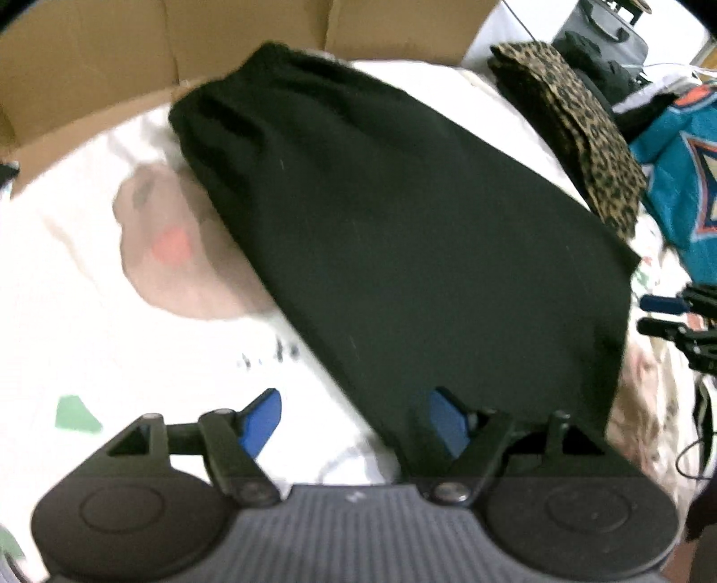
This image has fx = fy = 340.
What's the distance between the spot at column 330, row 324 and the spot at column 413, row 228?
A: 11.7 centimetres
B: 6.7 centimetres
=> A: 11.7 centimetres
Is the spot at column 373, row 528 more remote from the camera than the spot at column 344, row 211?
A: Yes
B: No
=> B: No
Estimate how far the spot at column 100, row 364 lies from the spot at column 344, row 211 in the physical scene.
A: 25.2 centimetres
B: 11.8 centimetres
=> A: 25.2 centimetres
